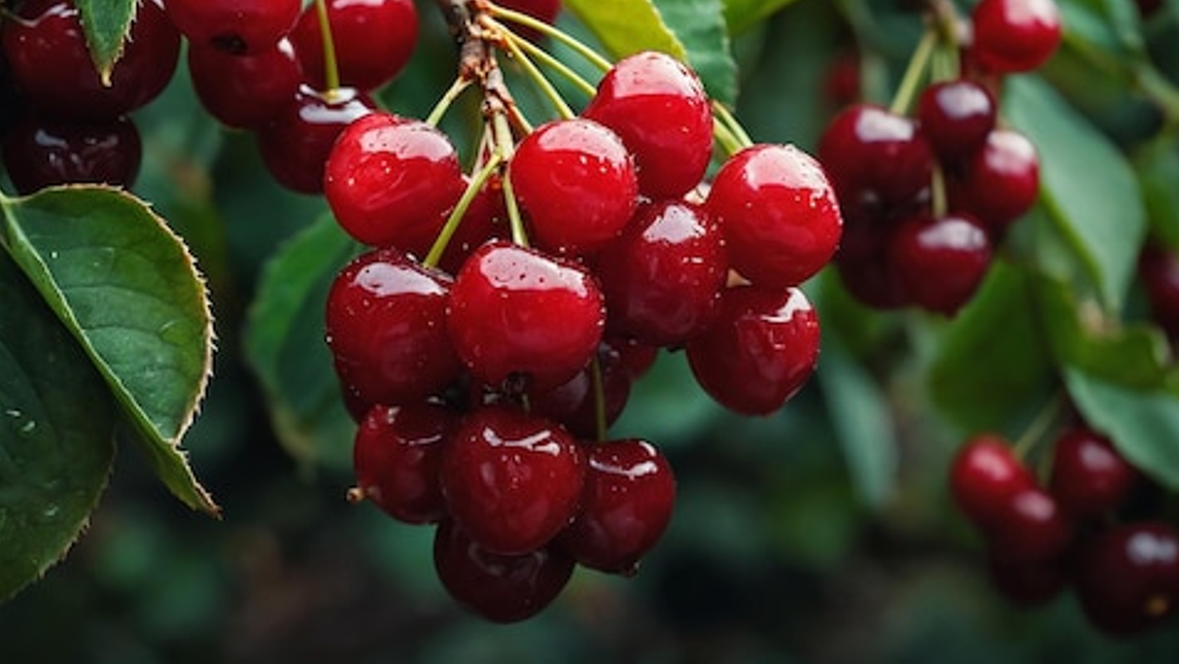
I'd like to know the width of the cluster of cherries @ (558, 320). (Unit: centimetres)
6.9 centimetres

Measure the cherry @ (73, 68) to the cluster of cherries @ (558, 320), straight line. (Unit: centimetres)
8.2 centimetres

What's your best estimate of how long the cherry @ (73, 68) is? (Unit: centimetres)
2.4 centimetres

